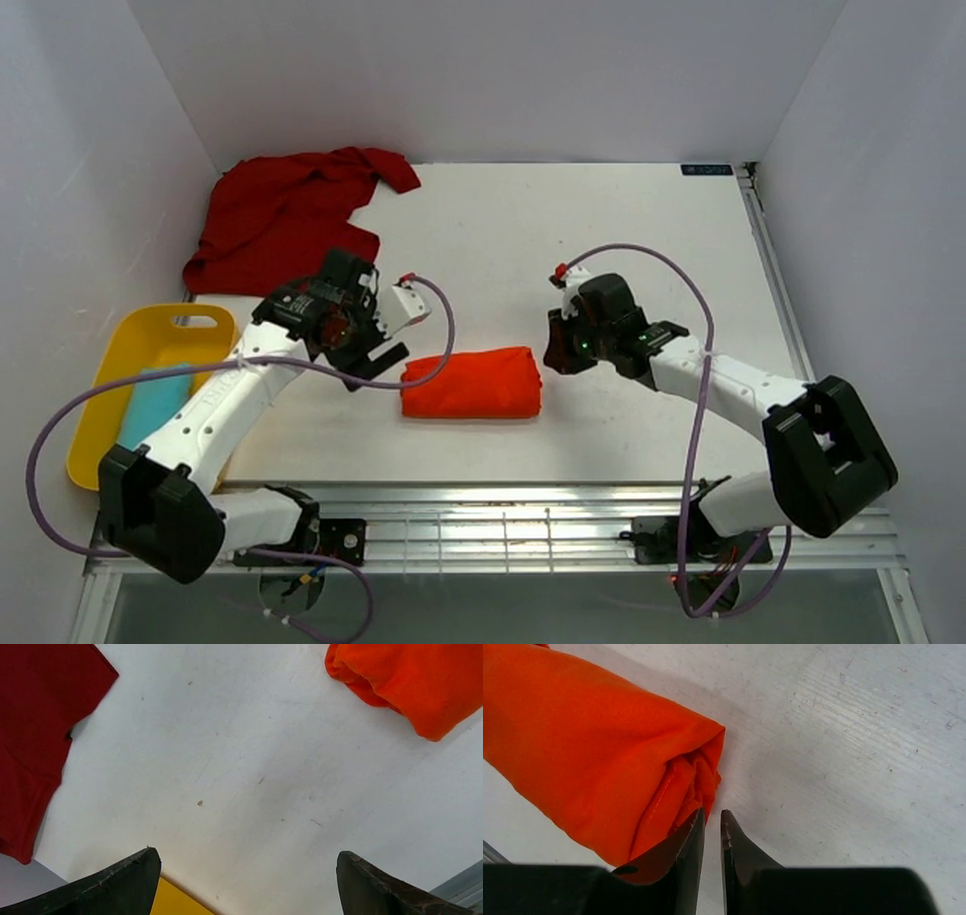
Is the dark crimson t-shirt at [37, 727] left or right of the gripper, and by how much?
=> left: 8.1 inches
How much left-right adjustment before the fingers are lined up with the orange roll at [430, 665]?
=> right: 3.5 inches
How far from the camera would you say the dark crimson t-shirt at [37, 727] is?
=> 12.1 inches
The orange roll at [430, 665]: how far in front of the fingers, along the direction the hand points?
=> 3.1 inches
